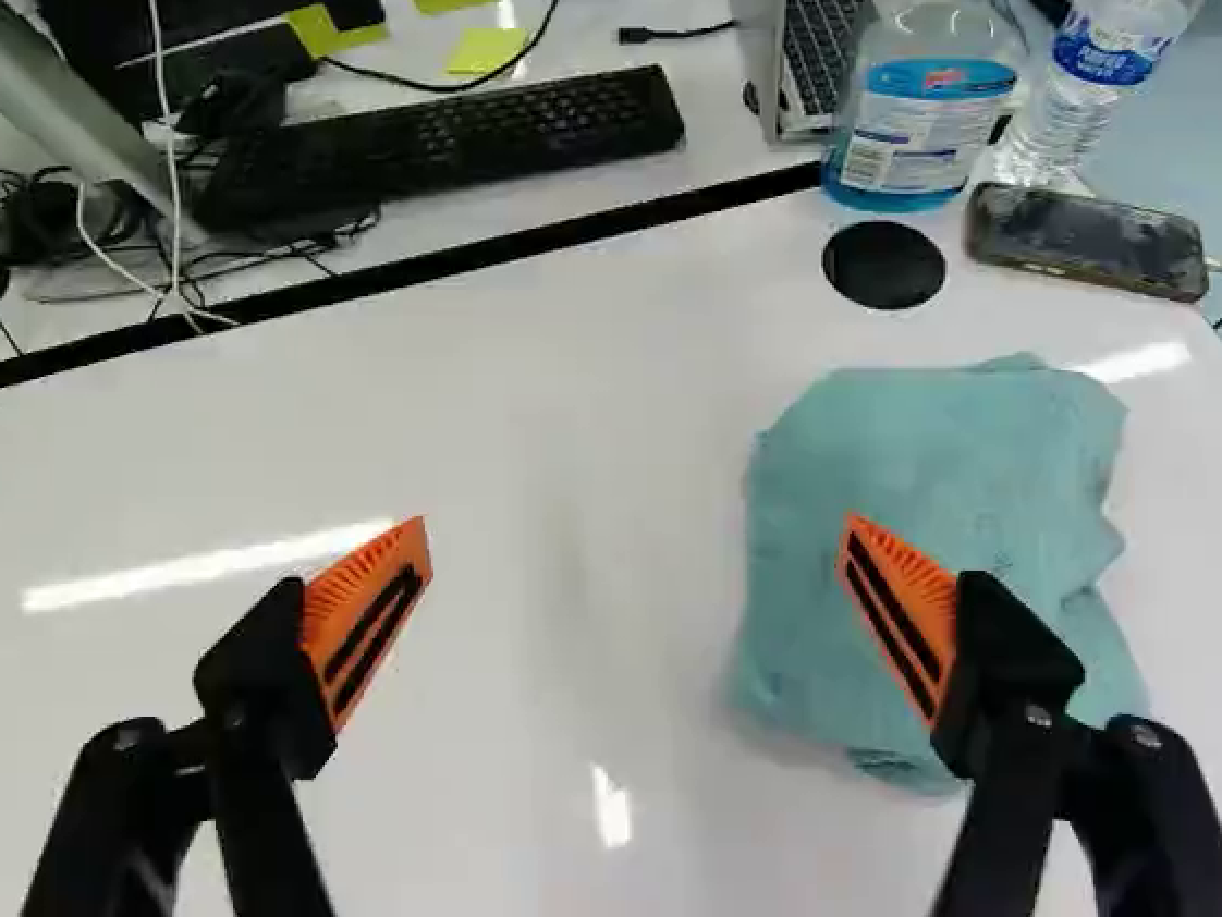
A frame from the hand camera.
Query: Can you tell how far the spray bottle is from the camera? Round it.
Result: 34cm
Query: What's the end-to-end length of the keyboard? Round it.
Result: 43cm
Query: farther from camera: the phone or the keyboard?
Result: the keyboard
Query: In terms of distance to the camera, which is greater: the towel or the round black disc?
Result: the round black disc
